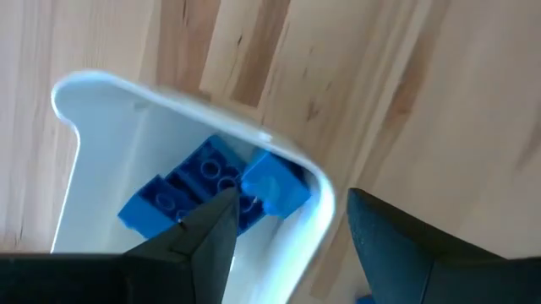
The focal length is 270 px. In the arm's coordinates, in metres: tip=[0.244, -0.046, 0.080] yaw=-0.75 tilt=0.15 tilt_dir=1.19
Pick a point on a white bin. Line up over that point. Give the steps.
White bin: at (189, 190)
Spot straight below the gripper: (296, 181)
Error right in the picture ≈ -0.068 m
Error up in the picture ≈ -0.018 m
Picture right, in the arm's axes = (cos(yaw), sin(yaw)) = (cos(-0.75), sin(-0.75)) = (0.732, -0.682)
Picture up, in the arm's axes = (-sin(yaw), cos(yaw)) = (0.682, 0.732)
Move = error right × picture right + error up × picture up = -0.068 × (0.732, -0.682) + (-0.018) × (0.682, 0.732) = (-0.062, 0.033) m
Goal = tip + move = (0.244, -0.046) + (-0.062, 0.033) = (0.182, -0.013) m
Distance to move = √((-0.062)² + 0.033²) = 0.070 m
Lined up already (within 0.02 m)? 0.070 ≥ 0.02, so no
